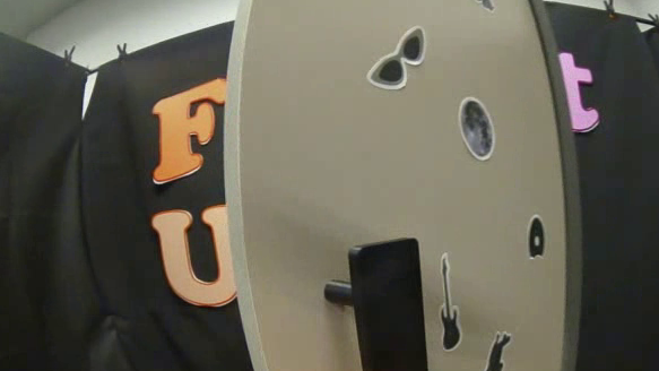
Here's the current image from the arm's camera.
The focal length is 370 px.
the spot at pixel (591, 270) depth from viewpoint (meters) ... 0.79
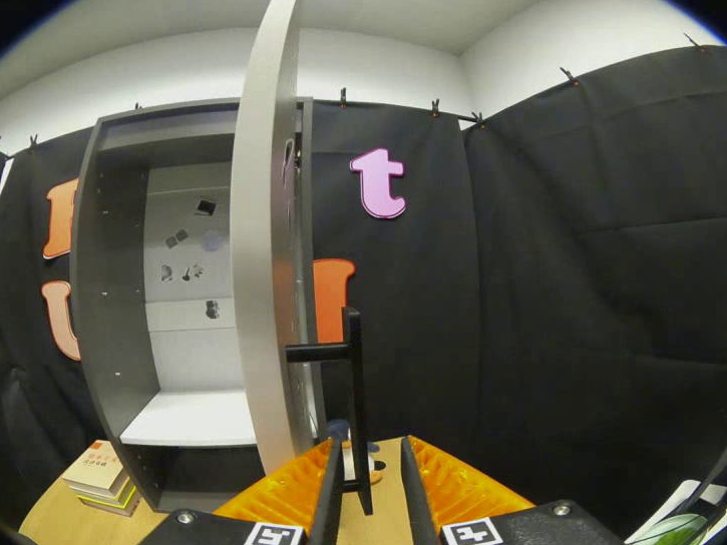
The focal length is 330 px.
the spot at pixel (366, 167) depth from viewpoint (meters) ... 1.08
